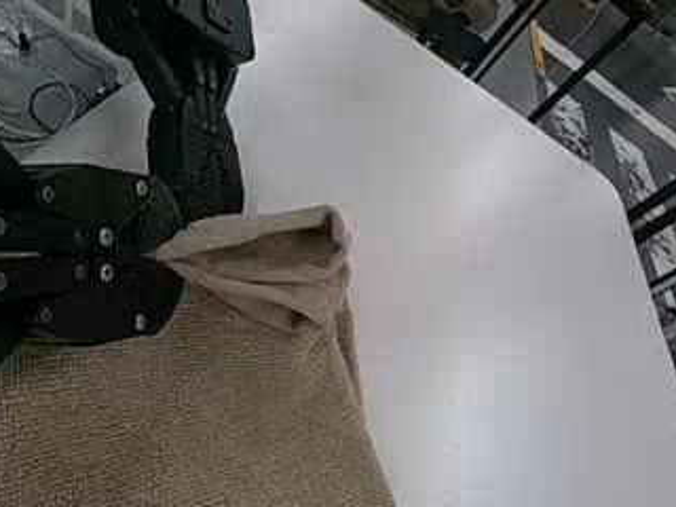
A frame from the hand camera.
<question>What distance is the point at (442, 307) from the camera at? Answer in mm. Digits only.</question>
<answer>364</answer>
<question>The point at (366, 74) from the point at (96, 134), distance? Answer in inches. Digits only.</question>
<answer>13</answer>
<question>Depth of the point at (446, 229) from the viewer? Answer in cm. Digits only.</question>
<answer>43</answer>
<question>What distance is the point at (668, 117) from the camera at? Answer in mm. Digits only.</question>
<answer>5865</answer>
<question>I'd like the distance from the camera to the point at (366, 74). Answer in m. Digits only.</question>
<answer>0.52</answer>
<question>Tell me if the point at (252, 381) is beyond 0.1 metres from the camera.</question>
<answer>yes</answer>
